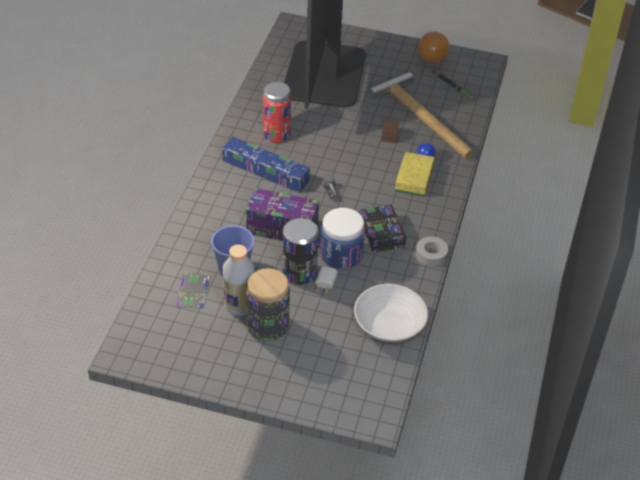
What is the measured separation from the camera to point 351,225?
7.319 ft

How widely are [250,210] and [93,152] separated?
1400 millimetres

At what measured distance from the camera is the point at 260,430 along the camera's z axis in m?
2.870

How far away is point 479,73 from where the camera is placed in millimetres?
2726

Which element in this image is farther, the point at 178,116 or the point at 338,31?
the point at 178,116

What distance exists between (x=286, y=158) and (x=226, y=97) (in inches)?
53.99

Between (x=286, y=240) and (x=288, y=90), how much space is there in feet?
1.391

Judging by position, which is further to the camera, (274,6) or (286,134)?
(274,6)

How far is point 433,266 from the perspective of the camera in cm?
229.2

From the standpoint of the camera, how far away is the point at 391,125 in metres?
2.536

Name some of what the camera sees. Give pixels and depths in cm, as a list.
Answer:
- bottle (236,280): 211.9 cm
- block (390,132): 252.4 cm

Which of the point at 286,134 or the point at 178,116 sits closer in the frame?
the point at 286,134

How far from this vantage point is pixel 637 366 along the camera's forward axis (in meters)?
3.047

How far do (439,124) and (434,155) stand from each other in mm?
97

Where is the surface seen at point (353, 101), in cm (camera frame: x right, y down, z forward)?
(7.5, -30.9, 262.4)

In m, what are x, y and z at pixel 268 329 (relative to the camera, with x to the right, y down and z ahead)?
(-0.093, 0.161, 2.119)

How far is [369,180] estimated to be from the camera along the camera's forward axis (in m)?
2.459

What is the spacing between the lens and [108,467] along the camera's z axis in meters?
2.783
